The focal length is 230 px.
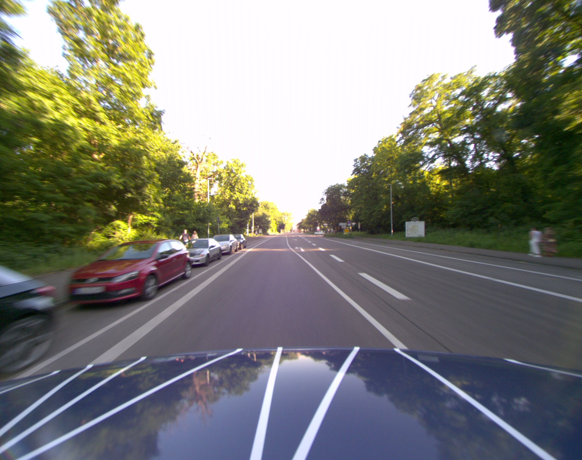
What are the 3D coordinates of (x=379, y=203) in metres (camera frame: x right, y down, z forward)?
(15.29, -4.53, 40.57)

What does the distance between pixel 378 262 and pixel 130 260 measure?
34.4 feet

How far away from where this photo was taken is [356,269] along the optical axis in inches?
374

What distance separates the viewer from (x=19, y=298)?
262 cm

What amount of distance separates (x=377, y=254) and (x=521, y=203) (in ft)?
60.4

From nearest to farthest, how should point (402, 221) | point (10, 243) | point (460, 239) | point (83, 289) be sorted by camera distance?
point (83, 289), point (10, 243), point (460, 239), point (402, 221)

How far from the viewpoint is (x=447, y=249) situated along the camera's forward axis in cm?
1856

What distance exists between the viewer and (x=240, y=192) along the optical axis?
2166 inches

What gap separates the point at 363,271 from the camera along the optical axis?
8910mm

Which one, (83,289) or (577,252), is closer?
(83,289)

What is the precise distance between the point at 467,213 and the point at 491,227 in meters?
2.47

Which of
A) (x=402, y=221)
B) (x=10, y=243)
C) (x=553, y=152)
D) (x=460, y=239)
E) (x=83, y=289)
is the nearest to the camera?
(x=83, y=289)

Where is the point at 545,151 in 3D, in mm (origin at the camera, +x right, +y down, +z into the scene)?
(16845, -5199, 16055)

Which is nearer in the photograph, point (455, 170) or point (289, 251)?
point (289, 251)

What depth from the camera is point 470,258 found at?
13579 mm

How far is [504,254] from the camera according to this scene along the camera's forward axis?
14.9 metres

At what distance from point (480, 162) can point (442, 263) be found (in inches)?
763

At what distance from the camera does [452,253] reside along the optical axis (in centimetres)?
1647

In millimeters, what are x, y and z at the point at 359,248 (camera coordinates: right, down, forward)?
(5874, 1598, 20145)

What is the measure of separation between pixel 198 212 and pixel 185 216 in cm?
169

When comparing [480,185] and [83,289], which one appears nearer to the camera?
[83,289]

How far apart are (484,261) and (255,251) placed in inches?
586

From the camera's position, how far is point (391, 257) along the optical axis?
1352cm
